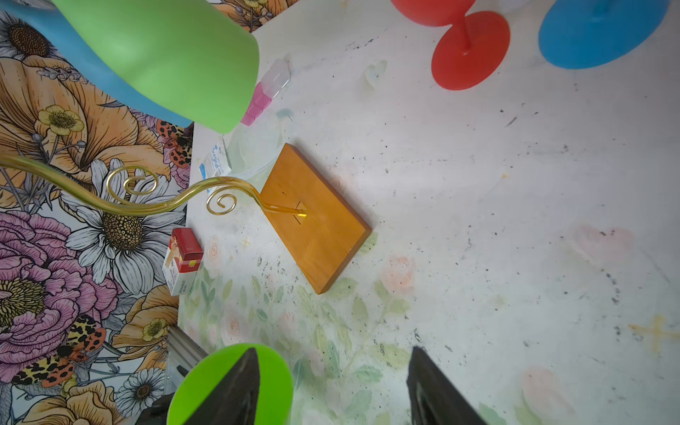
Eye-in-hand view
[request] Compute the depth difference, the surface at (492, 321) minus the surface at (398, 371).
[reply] -5.6 centimetres
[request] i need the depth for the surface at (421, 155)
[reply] 28.6 centimetres
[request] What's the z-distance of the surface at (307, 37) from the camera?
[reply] 41.5 centimetres
